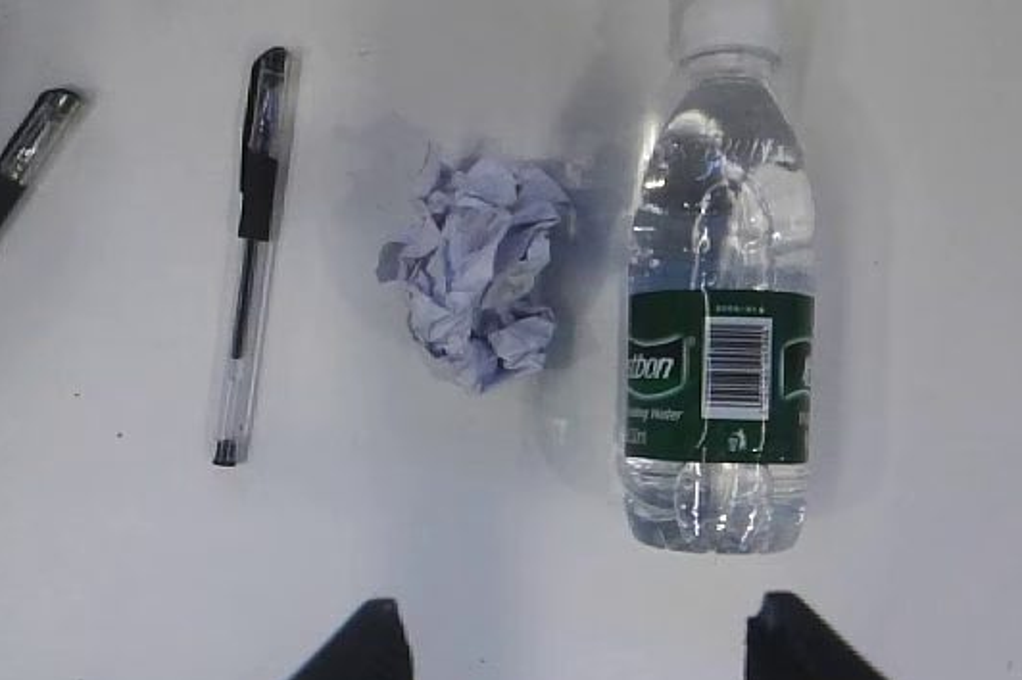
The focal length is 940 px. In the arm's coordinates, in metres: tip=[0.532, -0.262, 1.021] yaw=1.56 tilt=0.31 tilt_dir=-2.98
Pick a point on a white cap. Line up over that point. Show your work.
White cap: at (719, 33)
Spot straight below the gripper: (594, 416)
Offset right in the image ≈ 0.040 m
Offset up in the image ≈ 0.126 m
Image right, in the arm's axes = (cos(yaw), sin(yaw)) = (cos(1.56), sin(1.56)) = (0.011, 1.000)
Image up, in the arm's axes = (-sin(yaw), cos(yaw)) = (-1.000, 0.011)
Move = offset right · image right + offset up · image up = 0.040 · (0.011, 1.000) + 0.126 · (-1.000, 0.011) = (-0.126, 0.041) m
Goal = tip + move = (0.532, -0.262) + (-0.126, 0.041) = (0.406, -0.221) m
Distance to move = √((-0.126)² + 0.041²) = 0.133 m
Lined up before moving (within 0.02 m)? 0.133 ≥ 0.02, so no
